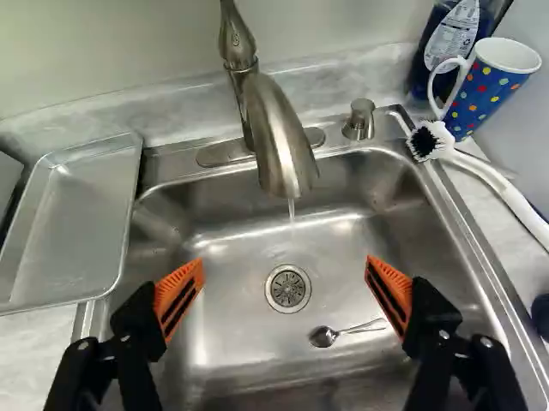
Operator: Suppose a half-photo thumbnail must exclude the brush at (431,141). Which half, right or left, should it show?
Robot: Left.
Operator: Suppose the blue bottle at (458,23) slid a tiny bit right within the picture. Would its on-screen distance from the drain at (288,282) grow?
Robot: Yes.
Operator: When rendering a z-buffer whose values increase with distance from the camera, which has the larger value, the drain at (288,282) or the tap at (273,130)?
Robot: The drain.
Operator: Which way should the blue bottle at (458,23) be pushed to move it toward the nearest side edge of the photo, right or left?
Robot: Right.
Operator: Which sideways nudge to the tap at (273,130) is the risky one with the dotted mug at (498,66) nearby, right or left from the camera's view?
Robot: Right.
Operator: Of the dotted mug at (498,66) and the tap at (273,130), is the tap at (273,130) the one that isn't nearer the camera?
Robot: No.
